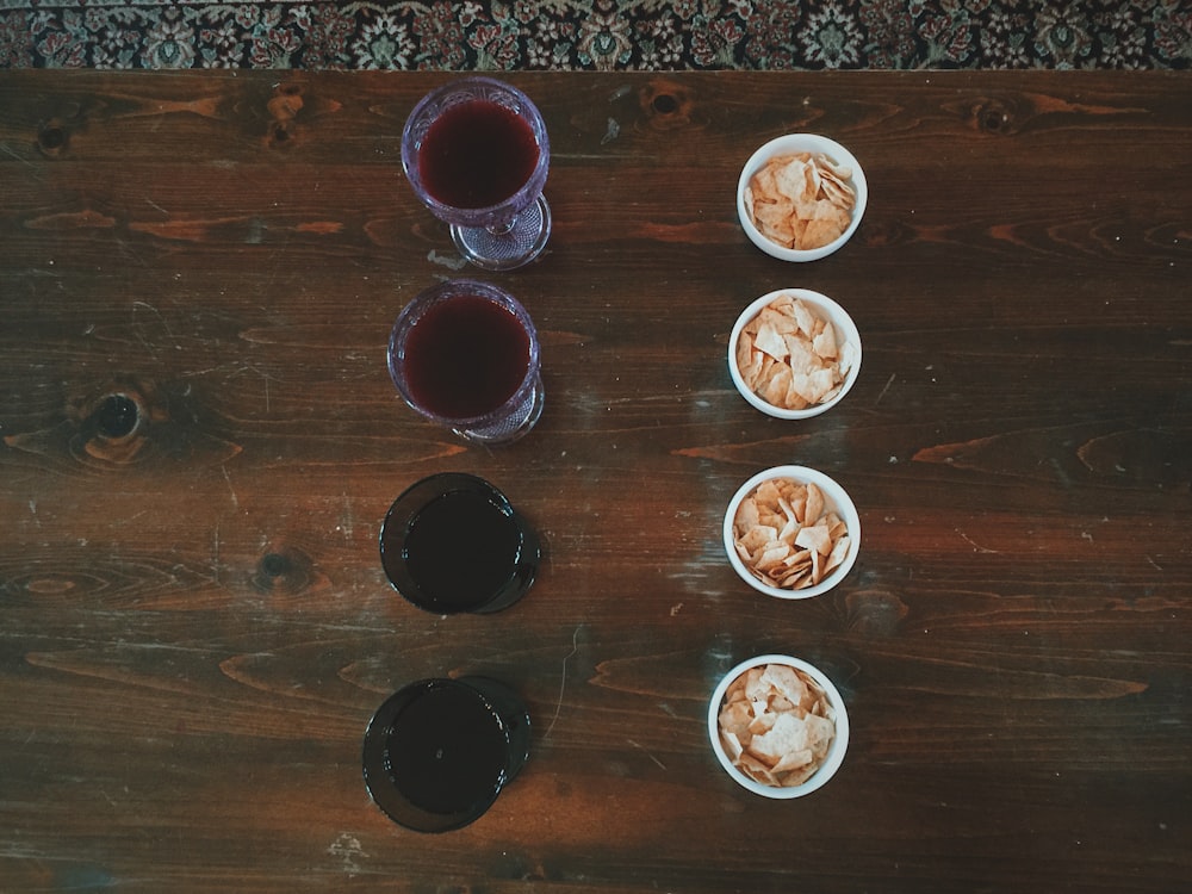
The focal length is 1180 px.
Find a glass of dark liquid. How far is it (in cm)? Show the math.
Location: (483, 168)
Opposite edges: (452, 82), (516, 266)
Apparent span = sqrt((516 - 452)**2 + (266 - 82)**2) = 195 px
Actual span ~ 12.0 cm
Depth = focal length * actual span / apparent span = 1180 * 12.0 / 195 = 72.6 cm
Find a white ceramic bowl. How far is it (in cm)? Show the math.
Location: (832, 749)
Opposite edges: (720, 682), (834, 771)
Apparent span = sqrt((834 - 720)**2 + (771 - 682)**2) = 145 px
Actual span ~ 8.6 cm
Depth = focal length * actual span / apparent span = 1180 * 8.6 / 145 = 70.0 cm
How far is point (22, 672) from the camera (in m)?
0.753
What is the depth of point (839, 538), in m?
0.720
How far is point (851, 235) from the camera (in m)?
0.749
